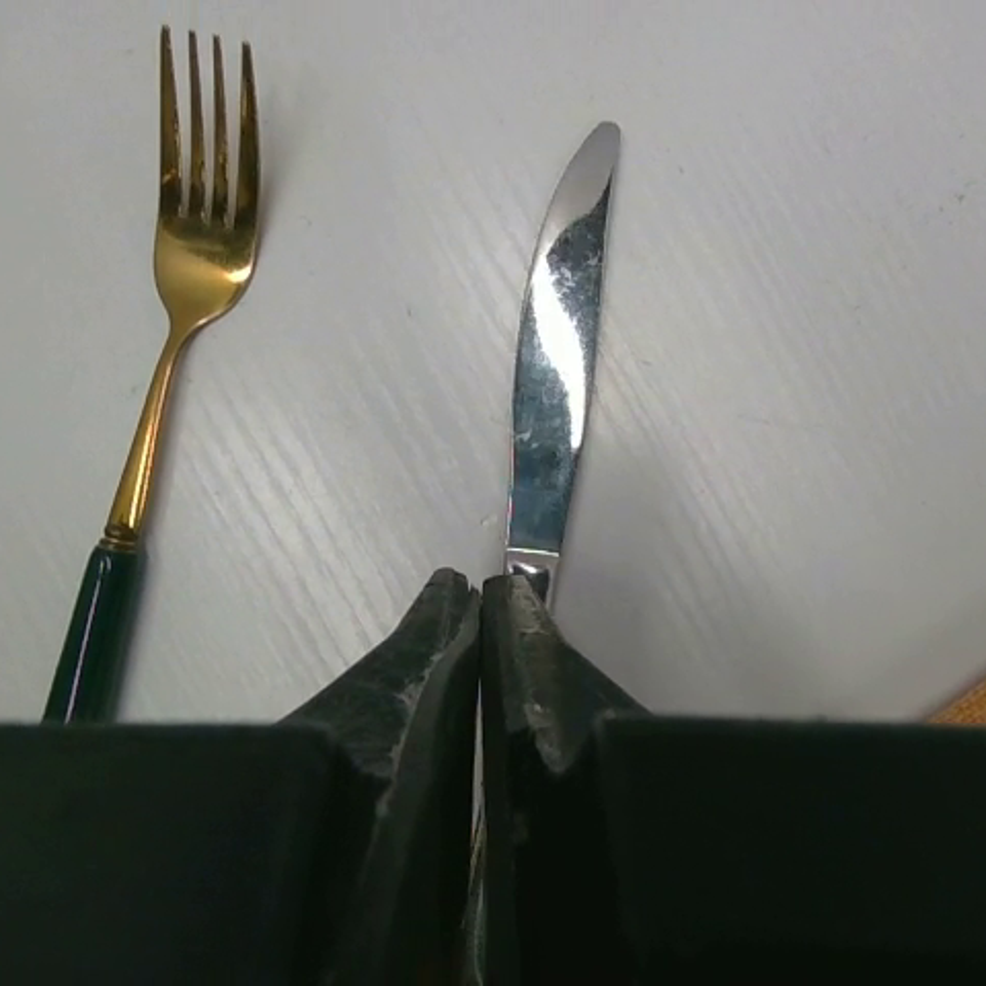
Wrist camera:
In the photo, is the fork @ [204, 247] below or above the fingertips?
above
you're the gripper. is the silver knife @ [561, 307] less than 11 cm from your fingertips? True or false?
true
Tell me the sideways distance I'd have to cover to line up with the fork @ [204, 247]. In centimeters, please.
left: 6.2 cm
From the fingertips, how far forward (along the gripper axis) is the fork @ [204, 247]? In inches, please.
2.9 in
